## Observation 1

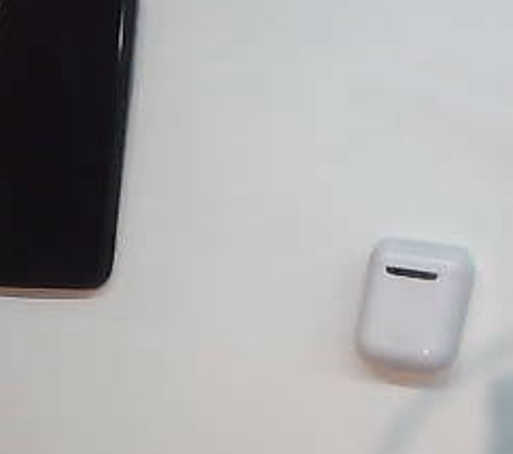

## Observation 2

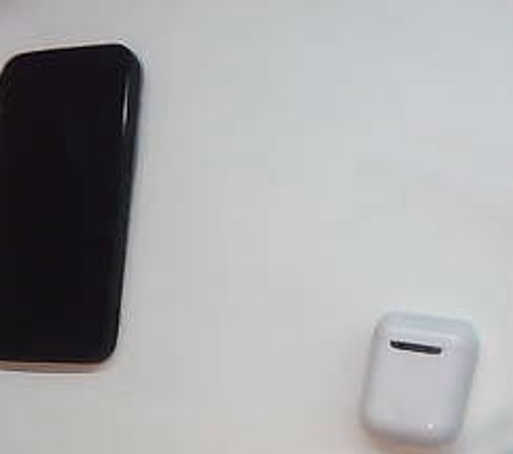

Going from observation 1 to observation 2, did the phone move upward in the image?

no

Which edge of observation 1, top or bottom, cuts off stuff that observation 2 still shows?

top

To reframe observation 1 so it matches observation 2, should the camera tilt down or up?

up

